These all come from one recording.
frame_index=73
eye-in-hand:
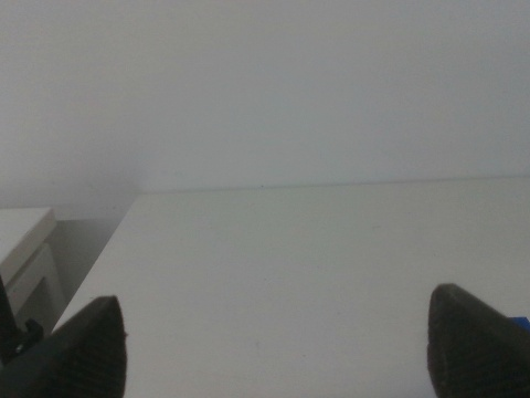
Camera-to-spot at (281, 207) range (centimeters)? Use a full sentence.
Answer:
The distance from the camera to the spot at (281, 207) is 60.0 centimetres.
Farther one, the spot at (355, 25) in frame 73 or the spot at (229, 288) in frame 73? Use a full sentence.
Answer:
Of the spot at (355, 25) in frame 73 and the spot at (229, 288) in frame 73, the more remote from the camera is the spot at (355, 25) in frame 73.
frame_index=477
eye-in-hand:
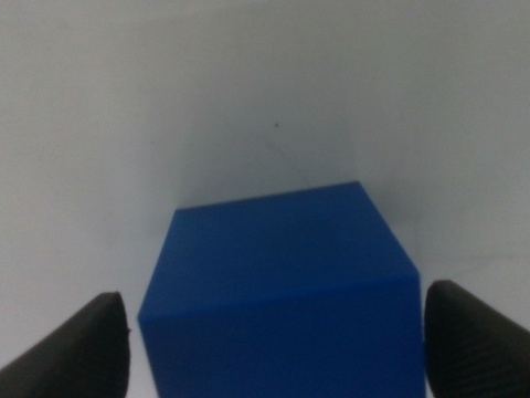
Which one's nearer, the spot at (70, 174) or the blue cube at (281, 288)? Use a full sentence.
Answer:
Out of the spot at (70, 174) and the blue cube at (281, 288), closest to the camera is the blue cube at (281, 288).
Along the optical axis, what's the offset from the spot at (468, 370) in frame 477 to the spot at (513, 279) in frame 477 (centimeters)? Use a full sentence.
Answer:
The distance from the camera to the spot at (513, 279) in frame 477 exceeds that to the spot at (468, 370) in frame 477 by 5.0 centimetres.
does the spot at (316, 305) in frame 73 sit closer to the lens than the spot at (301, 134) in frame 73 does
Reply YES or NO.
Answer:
YES.
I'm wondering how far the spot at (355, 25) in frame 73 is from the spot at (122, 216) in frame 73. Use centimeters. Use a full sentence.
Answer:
Between the spot at (122, 216) in frame 73 and the spot at (355, 25) in frame 73, the distance is 38.6 centimetres.
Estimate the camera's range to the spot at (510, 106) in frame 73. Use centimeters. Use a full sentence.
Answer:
Measured from the camera, the spot at (510, 106) in frame 73 is 58.0 centimetres away.
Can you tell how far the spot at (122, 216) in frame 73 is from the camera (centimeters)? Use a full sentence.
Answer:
From the look of it, the spot at (122, 216) in frame 73 is 67.9 centimetres from the camera.
